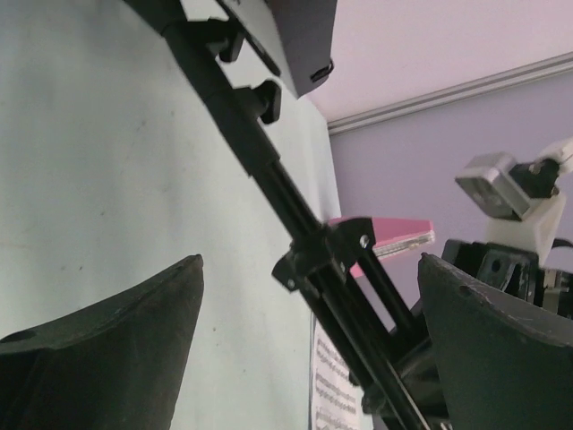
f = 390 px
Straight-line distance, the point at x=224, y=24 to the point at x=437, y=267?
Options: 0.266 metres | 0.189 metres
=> 0.189 metres
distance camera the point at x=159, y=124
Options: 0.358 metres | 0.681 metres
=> 0.358 metres
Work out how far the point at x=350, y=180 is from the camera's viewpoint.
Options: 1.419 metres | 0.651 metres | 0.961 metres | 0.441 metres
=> 0.961 metres
